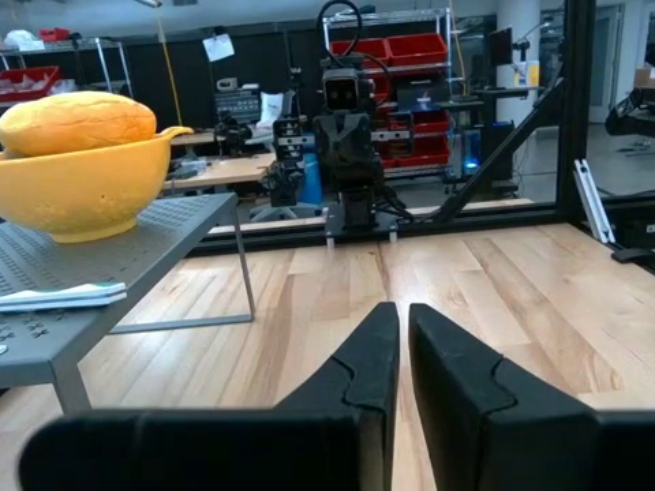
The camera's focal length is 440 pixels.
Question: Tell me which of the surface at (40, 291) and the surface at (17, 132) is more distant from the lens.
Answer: The surface at (17, 132)

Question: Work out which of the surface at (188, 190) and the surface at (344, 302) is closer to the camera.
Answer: The surface at (344, 302)

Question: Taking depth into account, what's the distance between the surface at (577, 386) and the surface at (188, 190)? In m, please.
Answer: 1.988 metres

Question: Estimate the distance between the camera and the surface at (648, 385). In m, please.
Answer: 0.338 metres

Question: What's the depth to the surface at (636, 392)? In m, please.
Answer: 0.334 metres

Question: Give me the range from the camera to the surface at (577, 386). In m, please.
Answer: 0.348 metres

